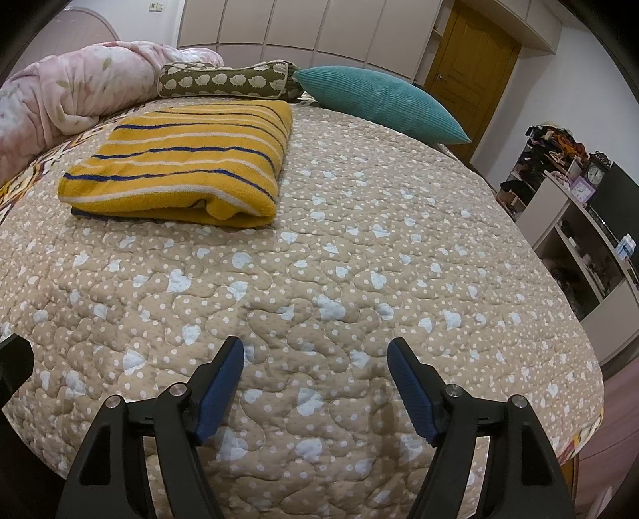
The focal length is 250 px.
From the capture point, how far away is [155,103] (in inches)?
17.07

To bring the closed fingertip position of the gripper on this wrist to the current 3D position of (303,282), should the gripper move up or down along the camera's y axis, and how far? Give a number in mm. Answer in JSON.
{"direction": "up", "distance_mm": 32}

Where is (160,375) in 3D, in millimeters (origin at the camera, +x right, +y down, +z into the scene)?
(-77, 50, 97)

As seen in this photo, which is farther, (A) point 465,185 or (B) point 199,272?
(A) point 465,185

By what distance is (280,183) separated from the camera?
0.225m

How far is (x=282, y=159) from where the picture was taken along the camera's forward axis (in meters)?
0.208

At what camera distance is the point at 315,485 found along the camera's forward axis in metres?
0.084

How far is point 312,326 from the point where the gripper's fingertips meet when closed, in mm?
11

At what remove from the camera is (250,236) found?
172 millimetres

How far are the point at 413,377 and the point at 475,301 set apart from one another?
0.142 m

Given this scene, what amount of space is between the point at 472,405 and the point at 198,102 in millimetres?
678

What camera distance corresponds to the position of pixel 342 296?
0.156 meters

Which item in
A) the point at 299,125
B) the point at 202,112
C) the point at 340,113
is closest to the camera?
the point at 202,112

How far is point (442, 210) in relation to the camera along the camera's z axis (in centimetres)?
27.5

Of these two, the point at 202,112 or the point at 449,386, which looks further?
the point at 202,112

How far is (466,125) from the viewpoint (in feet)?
6.858

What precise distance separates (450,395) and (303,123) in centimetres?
46.2

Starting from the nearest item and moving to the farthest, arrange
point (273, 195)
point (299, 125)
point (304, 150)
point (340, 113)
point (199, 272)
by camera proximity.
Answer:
point (199, 272) < point (273, 195) < point (304, 150) < point (299, 125) < point (340, 113)

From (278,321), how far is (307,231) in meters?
0.081

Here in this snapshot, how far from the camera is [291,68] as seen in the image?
0.423 m

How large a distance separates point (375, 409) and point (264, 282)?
0.322ft

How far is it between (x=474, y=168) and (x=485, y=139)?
431 millimetres

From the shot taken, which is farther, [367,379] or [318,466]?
[367,379]

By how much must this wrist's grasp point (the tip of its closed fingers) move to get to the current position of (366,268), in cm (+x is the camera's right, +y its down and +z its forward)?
(3.7, -4.2, 4.8)

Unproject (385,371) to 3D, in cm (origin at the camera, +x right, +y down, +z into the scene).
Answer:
(4.0, 5.5, 12.9)

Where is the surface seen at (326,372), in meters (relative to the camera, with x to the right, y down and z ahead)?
(0.006, 0.051, 0.121)

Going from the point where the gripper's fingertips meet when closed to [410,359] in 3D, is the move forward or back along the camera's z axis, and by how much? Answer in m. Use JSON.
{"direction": "back", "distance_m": 0.036}
